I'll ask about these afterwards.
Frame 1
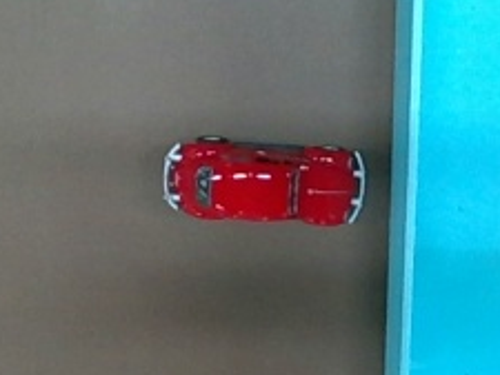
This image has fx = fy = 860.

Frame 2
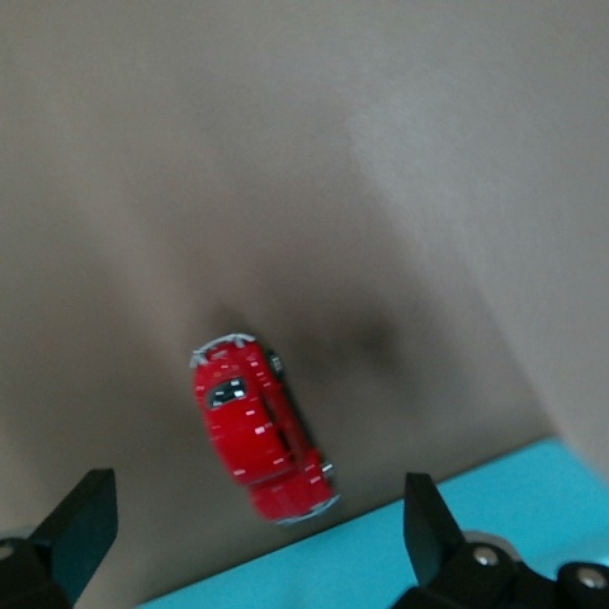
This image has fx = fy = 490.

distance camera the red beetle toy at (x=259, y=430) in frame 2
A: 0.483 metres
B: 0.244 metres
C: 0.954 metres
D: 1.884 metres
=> B
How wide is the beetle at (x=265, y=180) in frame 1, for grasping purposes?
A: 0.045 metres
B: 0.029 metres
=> A
